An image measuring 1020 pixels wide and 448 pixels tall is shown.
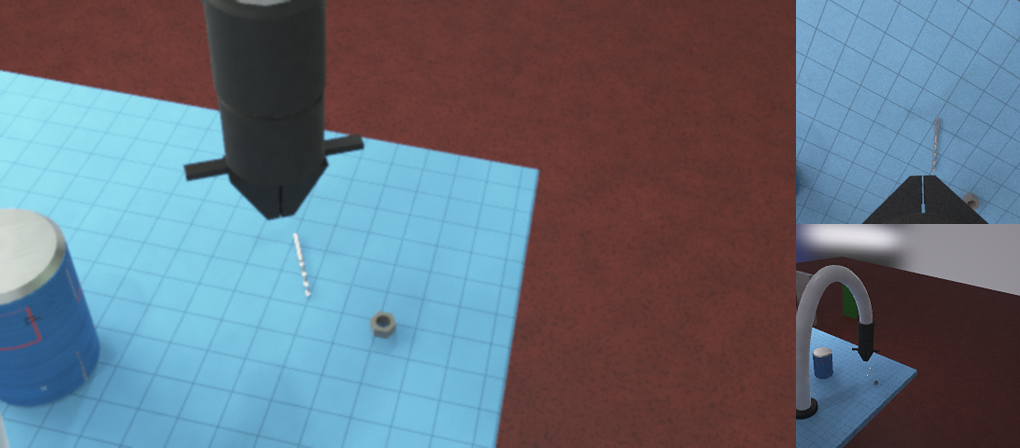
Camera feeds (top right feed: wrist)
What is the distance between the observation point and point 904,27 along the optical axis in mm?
161

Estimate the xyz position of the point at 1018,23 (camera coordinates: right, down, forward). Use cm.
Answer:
(9.7, -7.7, 15.3)

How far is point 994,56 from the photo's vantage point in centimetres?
16.1

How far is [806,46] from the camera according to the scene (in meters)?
0.171

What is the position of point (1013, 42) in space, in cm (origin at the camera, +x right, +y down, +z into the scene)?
(9.5, -6.3, 15.7)

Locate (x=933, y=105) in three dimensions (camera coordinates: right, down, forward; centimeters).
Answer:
(2.6, -0.7, 17.8)

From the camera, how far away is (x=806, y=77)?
17.9 centimetres

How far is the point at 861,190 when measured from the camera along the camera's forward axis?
0.211 m

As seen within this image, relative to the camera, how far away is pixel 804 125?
0.193m

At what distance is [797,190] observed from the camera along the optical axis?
0.208 metres

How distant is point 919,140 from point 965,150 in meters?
0.051

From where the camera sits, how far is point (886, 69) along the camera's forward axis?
0.172 m

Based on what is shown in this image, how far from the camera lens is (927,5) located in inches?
6.07
